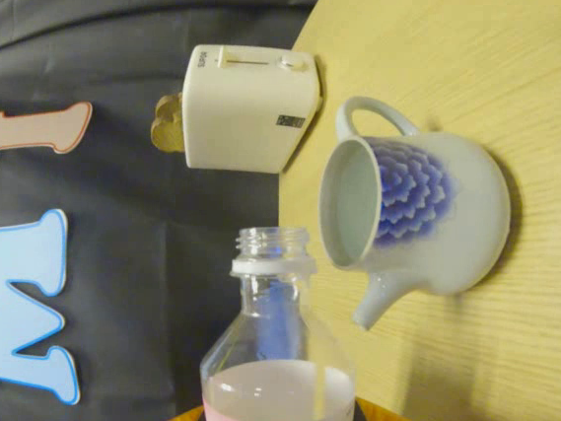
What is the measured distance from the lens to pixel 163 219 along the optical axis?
1.608ft

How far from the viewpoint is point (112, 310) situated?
0.428 meters

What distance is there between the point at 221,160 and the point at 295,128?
136mm

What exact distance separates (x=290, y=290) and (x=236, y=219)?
1.392 ft

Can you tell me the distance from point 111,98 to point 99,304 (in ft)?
1.475

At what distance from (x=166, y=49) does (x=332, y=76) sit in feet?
1.529

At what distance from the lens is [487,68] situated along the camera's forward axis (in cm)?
11.3

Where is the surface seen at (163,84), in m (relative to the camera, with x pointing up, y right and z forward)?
(0.302, -0.229, 0.564)

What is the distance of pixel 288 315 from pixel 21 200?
23.35 inches

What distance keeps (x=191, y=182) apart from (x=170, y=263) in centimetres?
15.8

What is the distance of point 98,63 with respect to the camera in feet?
1.790

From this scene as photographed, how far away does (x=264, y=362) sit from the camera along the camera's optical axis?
8.9 cm

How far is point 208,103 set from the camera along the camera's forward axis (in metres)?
0.318

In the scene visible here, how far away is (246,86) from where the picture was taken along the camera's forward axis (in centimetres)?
31.3

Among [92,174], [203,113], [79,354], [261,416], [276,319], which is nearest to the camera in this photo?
[261,416]

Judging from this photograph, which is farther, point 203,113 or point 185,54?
point 185,54

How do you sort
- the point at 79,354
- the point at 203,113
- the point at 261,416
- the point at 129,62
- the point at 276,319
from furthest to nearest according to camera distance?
the point at 129,62, the point at 79,354, the point at 203,113, the point at 276,319, the point at 261,416

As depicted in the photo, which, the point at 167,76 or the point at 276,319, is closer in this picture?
the point at 276,319

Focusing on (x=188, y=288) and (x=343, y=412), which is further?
(x=188, y=288)

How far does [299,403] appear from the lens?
80mm

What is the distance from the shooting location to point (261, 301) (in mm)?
102

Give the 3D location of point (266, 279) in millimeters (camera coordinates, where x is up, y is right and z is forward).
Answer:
(-26, -5, 103)

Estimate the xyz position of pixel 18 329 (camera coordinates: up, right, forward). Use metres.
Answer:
(-0.205, -0.464, 0.371)
